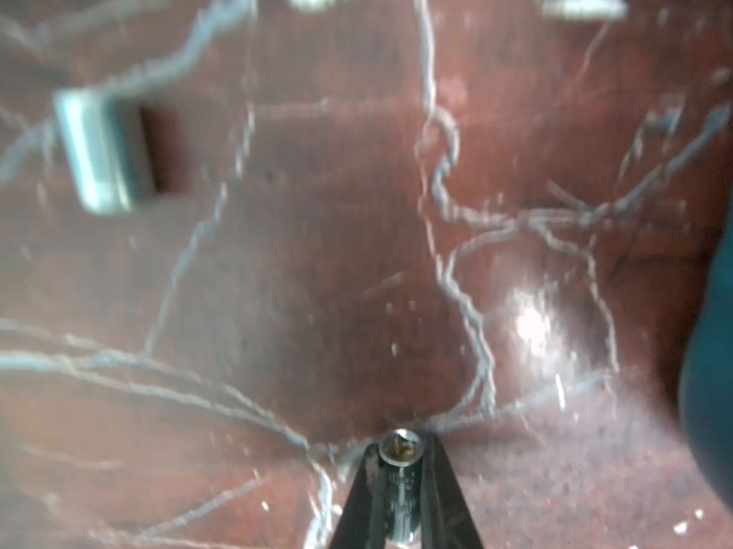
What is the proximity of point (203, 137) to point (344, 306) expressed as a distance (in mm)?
46

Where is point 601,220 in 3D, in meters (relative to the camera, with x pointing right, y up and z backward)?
(0.051, 0.011, -0.069)

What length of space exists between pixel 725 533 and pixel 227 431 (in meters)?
0.145

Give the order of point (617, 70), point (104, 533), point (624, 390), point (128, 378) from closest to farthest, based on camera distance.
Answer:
1. point (617, 70)
2. point (624, 390)
3. point (128, 378)
4. point (104, 533)

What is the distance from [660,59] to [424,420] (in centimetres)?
9.1

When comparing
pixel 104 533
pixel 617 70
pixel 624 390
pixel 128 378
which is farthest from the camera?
pixel 104 533

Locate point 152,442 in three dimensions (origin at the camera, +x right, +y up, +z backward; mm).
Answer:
(-61, -45, -108)

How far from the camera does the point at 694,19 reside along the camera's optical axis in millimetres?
55

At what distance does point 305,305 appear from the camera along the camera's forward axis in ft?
0.282

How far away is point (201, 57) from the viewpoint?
0.233 ft

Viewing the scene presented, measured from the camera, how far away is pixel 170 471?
4.38 inches

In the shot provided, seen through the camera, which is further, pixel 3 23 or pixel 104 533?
pixel 104 533

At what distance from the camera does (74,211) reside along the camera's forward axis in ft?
0.285

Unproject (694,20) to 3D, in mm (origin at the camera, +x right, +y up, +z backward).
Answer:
(60, 43, -55)

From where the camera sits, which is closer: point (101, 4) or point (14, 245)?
point (101, 4)

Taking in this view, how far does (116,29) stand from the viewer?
0.072 meters

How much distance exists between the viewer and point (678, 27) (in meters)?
0.056

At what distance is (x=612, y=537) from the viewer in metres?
0.097

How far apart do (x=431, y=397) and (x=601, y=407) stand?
1.72 inches

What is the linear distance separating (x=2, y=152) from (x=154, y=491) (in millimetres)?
94

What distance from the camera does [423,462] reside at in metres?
0.085

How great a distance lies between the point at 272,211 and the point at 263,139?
0.015 meters
